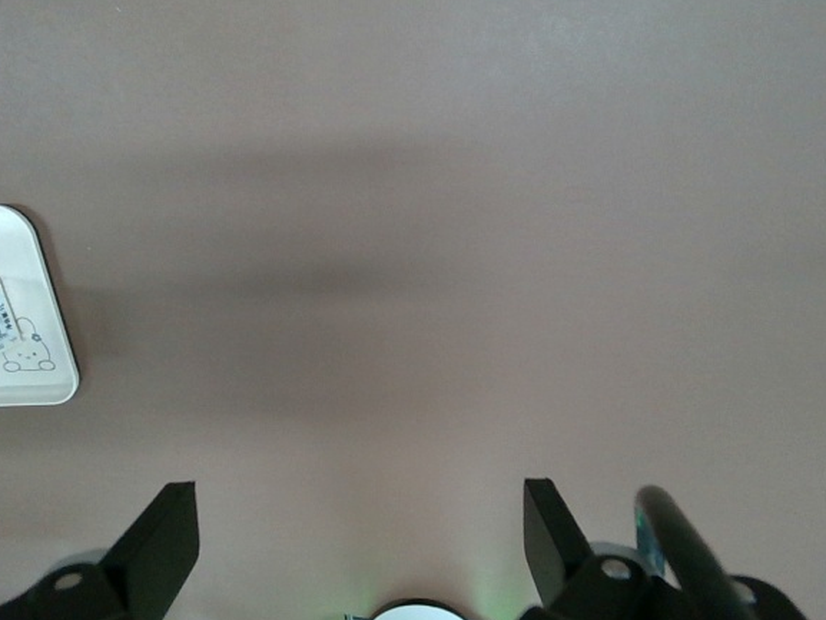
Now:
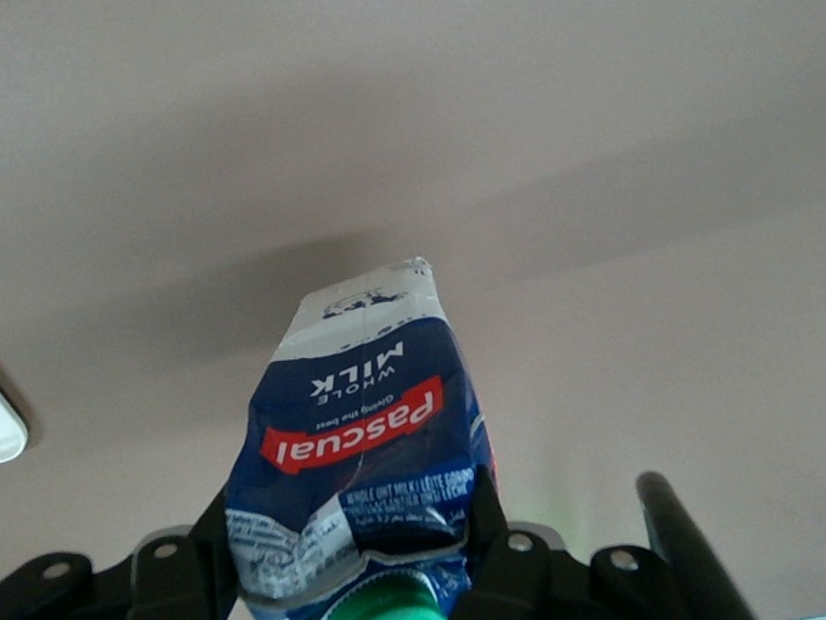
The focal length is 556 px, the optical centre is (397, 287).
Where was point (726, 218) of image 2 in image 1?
[708, 341]
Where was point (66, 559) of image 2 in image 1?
on the gripper
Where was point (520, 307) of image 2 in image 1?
[521, 376]
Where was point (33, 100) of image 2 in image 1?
[180, 120]
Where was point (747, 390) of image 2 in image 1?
[704, 498]
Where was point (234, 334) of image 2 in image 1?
[277, 341]
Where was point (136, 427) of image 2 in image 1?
[170, 402]
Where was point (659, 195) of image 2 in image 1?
[655, 309]
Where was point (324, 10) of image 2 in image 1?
[422, 106]
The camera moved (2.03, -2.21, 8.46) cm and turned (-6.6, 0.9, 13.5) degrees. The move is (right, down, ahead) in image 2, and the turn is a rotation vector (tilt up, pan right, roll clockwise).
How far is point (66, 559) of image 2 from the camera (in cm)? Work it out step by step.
In image 1: it moves with the camera, so can't triangulate
Estimated depth ≈ 10.6 cm
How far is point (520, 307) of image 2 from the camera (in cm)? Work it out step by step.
In image 1: (521, 376)
Lens distortion: small
Corrected for the turn = (521, 376) rotated by (6.6, -0.9, -13.5) degrees = (521, 282)
Shift in y = 282 - 307 = -25 px
Pixels from centre = 282 - 287 = -5 px
Depth = (focal length · move down - pixels from centre · move ahead) / shift = (556 · (-2.21) - (-5) · 8.46) / (-25) = (-1228.76 - (-42.3)) / (-25) = -1186.46 / (-25) = 47.5 cm
